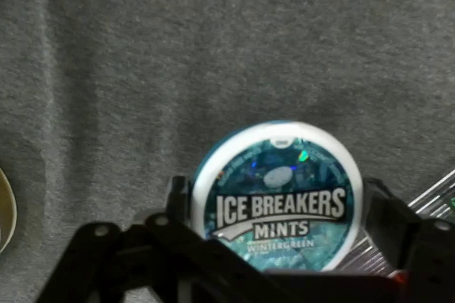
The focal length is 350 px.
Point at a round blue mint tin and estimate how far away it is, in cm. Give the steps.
Position in the image: (276, 205)
Edge pixels: (192, 192), (361, 199)
Size in pixels = √((361 - 192)² + (199 - 192)²) = 169 px
Real size ≈ 7.5 cm
Distance = focal length · real size / size in pixels = 350 · 7.5 / 169 = 15.5 cm
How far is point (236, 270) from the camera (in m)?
0.089
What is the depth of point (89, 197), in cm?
21.2
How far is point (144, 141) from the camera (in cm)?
19.9
